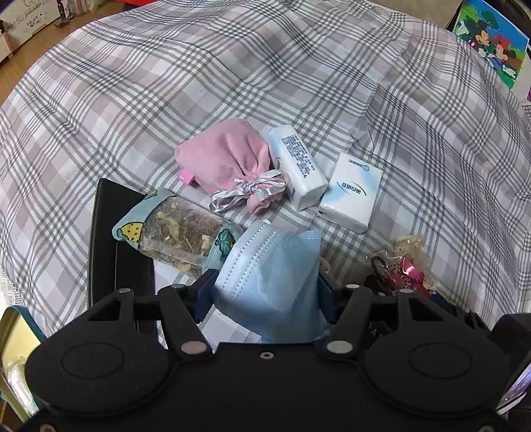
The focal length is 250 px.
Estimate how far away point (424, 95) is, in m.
0.343
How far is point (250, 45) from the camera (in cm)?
30.3
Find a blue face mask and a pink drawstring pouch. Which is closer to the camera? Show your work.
Blue face mask: at (272, 275), depth: about 11.2 cm
Pink drawstring pouch: at (228, 159), depth: about 21.9 cm
Comparison: 11.2 < 21.9
Answer: blue face mask
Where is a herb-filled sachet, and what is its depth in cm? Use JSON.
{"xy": [176, 235], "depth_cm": 18.8}
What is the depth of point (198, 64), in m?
0.275
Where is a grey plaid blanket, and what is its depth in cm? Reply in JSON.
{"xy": [298, 82], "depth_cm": 32.3}
